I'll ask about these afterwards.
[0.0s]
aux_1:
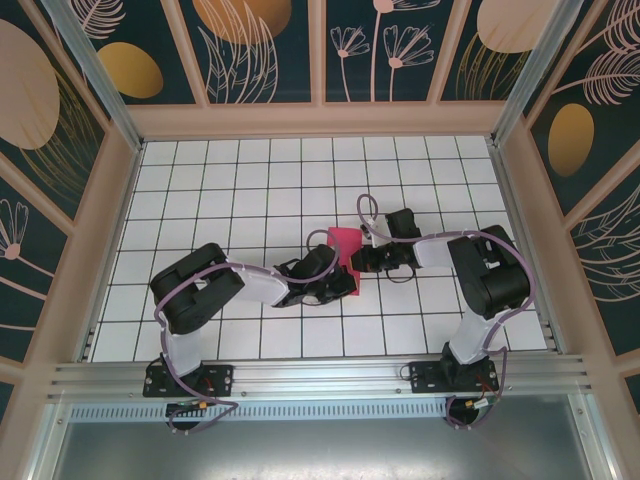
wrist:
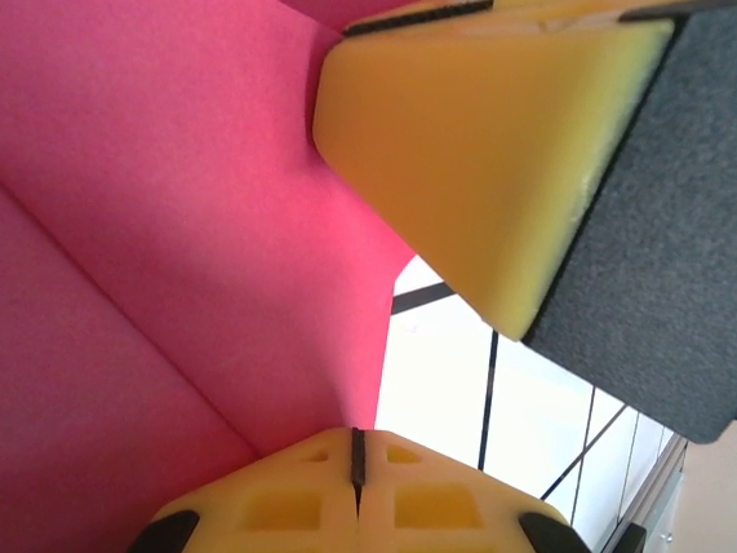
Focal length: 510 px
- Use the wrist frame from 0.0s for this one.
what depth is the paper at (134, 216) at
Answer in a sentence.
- The paper at (134, 216) has a depth from the camera of 60 millimeters.
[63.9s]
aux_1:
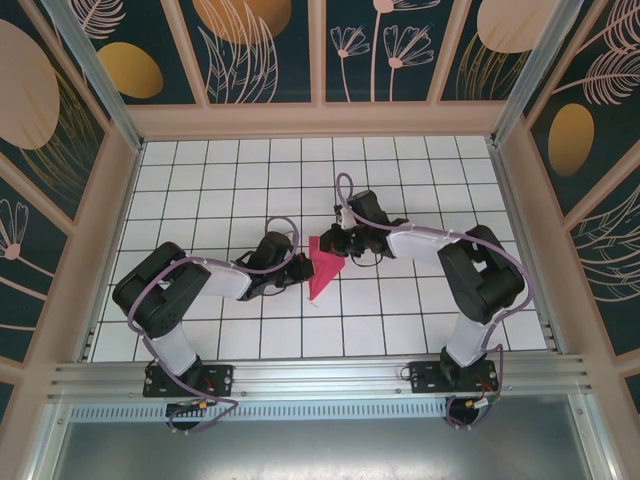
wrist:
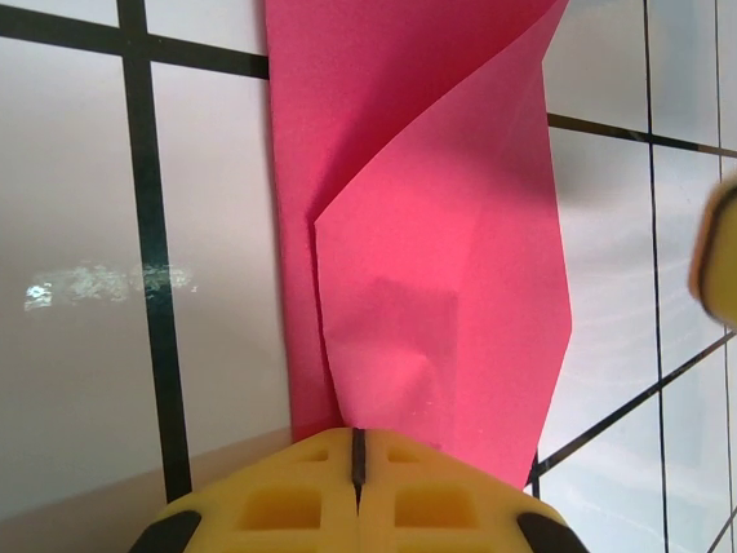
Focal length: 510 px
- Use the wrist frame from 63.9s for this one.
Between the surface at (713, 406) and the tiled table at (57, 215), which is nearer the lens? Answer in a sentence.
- Of the tiled table at (57, 215) and the surface at (713, 406), the camera is closer to the tiled table at (57, 215).
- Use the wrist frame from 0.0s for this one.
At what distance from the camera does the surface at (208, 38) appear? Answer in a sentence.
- Relative to the camera, the surface at (208, 38) sits at a depth of 61 millimeters.
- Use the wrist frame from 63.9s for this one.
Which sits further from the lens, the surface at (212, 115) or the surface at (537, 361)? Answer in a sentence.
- Of the surface at (537, 361) and the surface at (212, 115), the more remote from the camera is the surface at (537, 361).
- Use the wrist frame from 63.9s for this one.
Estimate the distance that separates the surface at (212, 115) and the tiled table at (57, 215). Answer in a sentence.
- The surface at (212, 115) and the tiled table at (57, 215) are 28 millimeters apart.
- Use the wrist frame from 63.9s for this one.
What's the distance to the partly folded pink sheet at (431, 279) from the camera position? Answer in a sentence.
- In camera coordinates, the partly folded pink sheet at (431, 279) has a depth of 113 millimeters.
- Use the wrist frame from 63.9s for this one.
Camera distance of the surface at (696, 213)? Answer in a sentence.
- The z-distance from the camera to the surface at (696, 213) is 245 millimeters.
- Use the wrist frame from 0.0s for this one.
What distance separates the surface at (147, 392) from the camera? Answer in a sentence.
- The surface at (147, 392) appears at a camera distance of 66 millimeters.
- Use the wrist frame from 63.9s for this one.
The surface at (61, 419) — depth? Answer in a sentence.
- Relative to the camera, the surface at (61, 419) sits at a depth of 65 millimeters.
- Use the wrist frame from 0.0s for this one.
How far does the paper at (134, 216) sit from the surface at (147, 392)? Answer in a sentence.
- Measured point to point, the surface at (147, 392) and the paper at (134, 216) are 23 millimeters apart.
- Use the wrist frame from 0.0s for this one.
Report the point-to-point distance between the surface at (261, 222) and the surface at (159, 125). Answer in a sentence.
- The direct distance between the surface at (261, 222) and the surface at (159, 125) works out to 20 millimeters.
